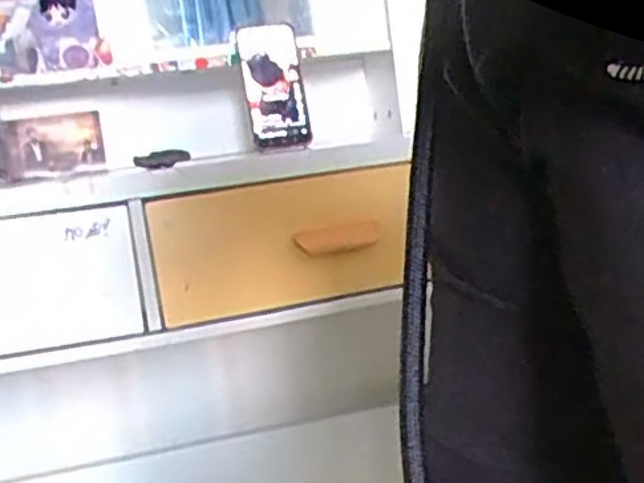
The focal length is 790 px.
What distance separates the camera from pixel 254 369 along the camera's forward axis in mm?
1192

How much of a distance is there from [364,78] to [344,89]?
0.041m

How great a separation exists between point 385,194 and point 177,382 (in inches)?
20.06

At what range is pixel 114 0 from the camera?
944 millimetres

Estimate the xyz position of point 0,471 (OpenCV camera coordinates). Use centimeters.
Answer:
(-45.7, 32.7, 111.9)

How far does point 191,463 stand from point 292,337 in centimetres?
23.6

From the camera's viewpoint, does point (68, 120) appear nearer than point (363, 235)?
No

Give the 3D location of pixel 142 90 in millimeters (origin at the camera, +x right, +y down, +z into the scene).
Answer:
(-236, -199, 1037)

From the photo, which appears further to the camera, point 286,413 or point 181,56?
point 286,413

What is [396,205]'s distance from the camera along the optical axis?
0.797m

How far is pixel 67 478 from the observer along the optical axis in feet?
3.773

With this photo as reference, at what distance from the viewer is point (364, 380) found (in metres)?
1.249

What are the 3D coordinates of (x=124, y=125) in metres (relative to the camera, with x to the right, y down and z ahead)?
(-0.269, -0.158, 1.070)

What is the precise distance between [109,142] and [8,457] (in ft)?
1.531

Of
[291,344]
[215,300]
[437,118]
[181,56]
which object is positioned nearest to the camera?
[437,118]

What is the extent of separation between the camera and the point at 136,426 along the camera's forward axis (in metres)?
1.134

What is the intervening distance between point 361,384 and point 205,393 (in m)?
0.249

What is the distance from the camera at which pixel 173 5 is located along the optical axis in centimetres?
96.4

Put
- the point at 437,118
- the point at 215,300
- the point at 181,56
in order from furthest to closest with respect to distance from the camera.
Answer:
the point at 181,56 > the point at 215,300 > the point at 437,118

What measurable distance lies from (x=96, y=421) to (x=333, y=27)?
2.180ft

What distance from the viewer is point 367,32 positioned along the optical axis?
1.027 m

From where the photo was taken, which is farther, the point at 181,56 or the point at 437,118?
the point at 181,56

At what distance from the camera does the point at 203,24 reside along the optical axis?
973 millimetres
